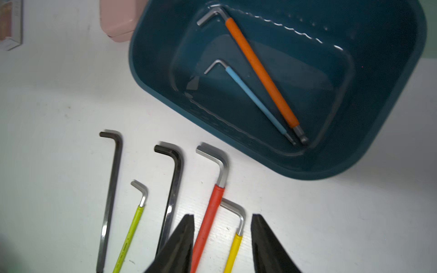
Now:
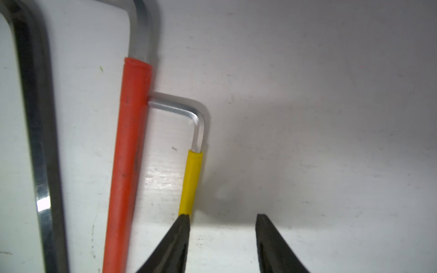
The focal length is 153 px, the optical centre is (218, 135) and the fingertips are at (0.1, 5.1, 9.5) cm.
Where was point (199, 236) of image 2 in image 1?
out of view
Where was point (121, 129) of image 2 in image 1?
[206, 215]
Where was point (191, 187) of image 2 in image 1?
[233, 255]
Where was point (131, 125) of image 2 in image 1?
[211, 215]
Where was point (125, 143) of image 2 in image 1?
[207, 223]
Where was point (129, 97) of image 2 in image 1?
[212, 202]
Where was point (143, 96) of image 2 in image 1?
[218, 202]
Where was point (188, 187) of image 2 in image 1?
[232, 254]
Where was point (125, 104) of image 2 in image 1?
[210, 205]
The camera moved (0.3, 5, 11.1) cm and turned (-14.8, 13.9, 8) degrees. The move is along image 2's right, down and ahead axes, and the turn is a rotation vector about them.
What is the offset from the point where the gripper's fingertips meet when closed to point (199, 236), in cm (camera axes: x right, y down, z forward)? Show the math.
Same point in image 1: out of view, so can't triangulate
Depth by eye ≈ 11.5 cm
Right of the camera ≈ -1.5 cm
Down from the camera ≈ 7.1 cm
From the fingertips = (right, down, depth) - fingertips = (-1.5, 7.1, 11.5) - (0.1, 5.1, 9.5) = (-1.6, 2.0, 2.0) cm
Would the fingertips close on that exact spot? no
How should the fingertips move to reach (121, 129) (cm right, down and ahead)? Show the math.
Same point in image 1: (206, 215)
Lens distortion: small
Corrected for the turn = (206, 215) rotated by (14.8, -13.9, -8) degrees = (178, 175)
Disparity in x = 178 - 121 = 57 px
Pixels from centre = 178 - 218 = -40 px
Depth = (focal length × move right - pixels from centre × move ahead) / disparity = (153 × 0.3 - (-40) × 11.1) / 57 = (45.9 - (-444)) / 57 = 489.9 / 57 = 8.6 cm
Right of the camera = (x - centre x) × depth / focal length = (121 - 218) × 8.6 / 153 = -5.5 cm
Down from the camera = (y - centre y) × depth / focal length = (129 - 135) × 8.6 / 153 = -0.3 cm
From the fingertips = (right, down, depth) - fingertips = (-5.5, -0.3, 8.6) - (0.1, 5.1, 9.5) = (-5.6, -5.4, -0.9) cm
Would the fingertips close on that exact spot? no
